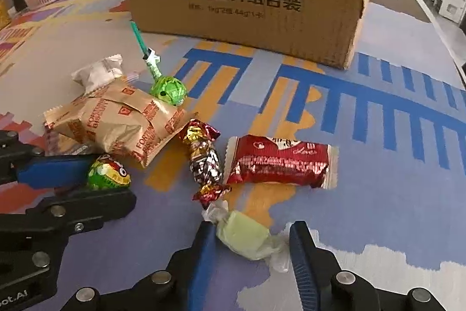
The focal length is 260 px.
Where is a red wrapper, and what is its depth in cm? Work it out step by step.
Position in the image: (254, 159)
Edges: (280, 182), (282, 138)
Size in pixels = sqrt((282 - 280)^2 + (182 - 138)^2) = 44 px
Real size: about 2.3 cm
Distance = focal length * real size / size in pixels = 260 * 2.3 / 44 = 13.6 cm
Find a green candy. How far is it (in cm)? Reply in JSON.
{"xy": [167, 88], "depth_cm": 15.8}
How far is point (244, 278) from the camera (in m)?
0.12
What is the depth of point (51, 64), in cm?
23.3
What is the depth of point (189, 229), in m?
0.13
